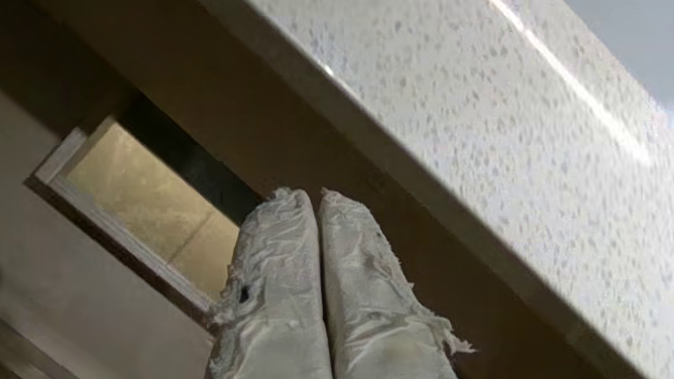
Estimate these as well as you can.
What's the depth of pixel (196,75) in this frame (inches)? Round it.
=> About 19 in
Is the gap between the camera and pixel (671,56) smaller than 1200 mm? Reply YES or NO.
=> YES
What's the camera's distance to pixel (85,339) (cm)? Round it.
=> About 75 cm
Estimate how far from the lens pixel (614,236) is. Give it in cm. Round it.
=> About 39 cm
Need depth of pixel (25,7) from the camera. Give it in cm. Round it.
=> About 76 cm
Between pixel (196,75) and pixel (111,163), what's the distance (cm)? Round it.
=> About 39 cm
